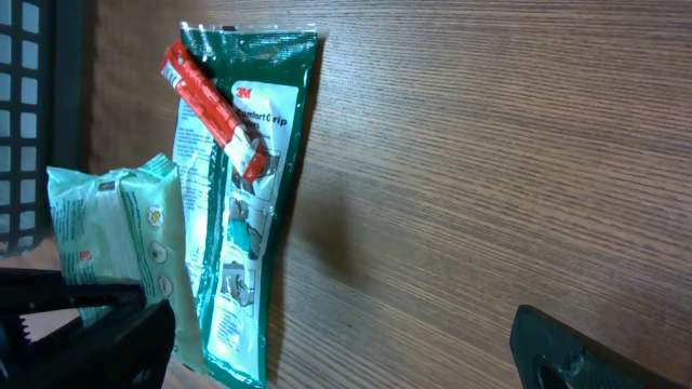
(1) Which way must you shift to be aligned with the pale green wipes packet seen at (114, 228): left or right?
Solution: left
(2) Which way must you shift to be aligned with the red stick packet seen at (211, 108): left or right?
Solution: left
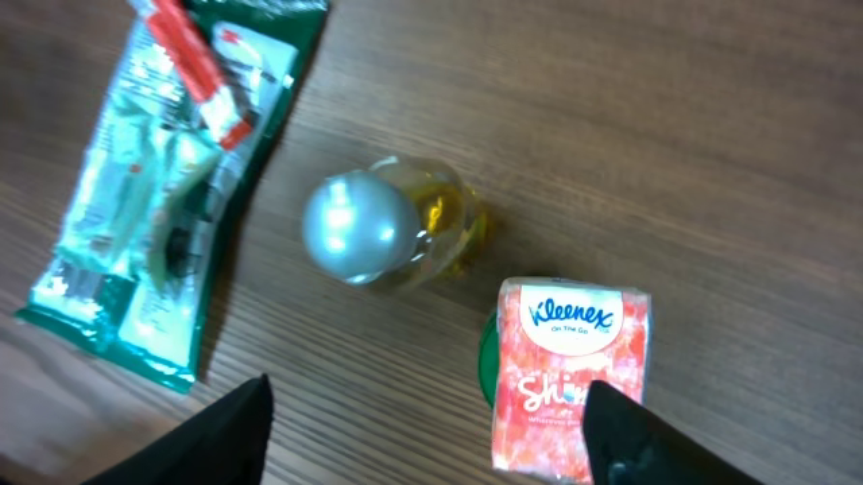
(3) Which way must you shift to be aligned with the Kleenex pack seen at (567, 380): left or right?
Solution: right
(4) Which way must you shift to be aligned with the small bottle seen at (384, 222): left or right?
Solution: left
